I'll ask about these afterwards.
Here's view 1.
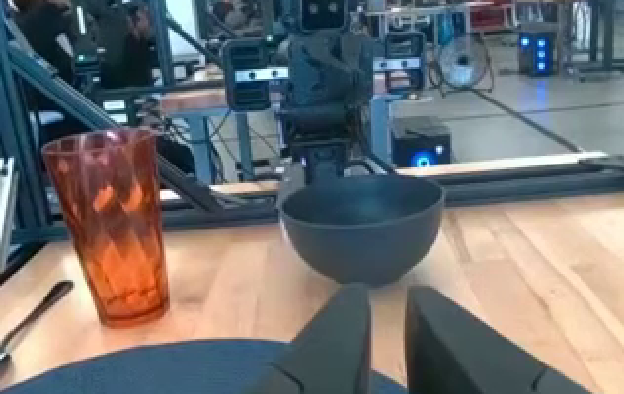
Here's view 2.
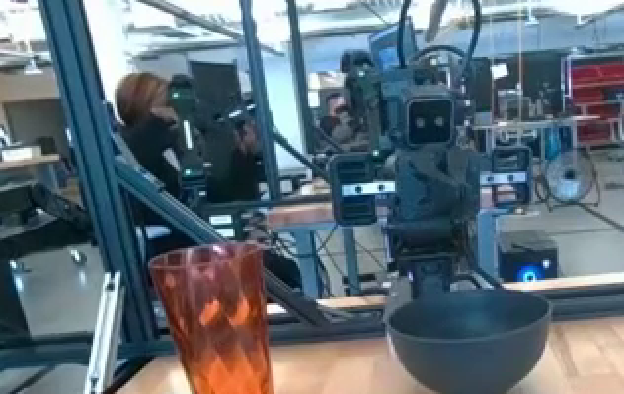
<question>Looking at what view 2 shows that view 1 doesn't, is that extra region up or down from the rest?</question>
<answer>up</answer>
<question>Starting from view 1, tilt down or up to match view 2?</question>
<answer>up</answer>
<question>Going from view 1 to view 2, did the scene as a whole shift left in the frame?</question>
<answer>no</answer>
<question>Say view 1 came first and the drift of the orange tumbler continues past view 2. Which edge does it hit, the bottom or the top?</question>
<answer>the bottom</answer>
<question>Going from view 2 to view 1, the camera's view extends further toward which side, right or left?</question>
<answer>right</answer>
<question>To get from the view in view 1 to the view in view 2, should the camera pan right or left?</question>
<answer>left</answer>
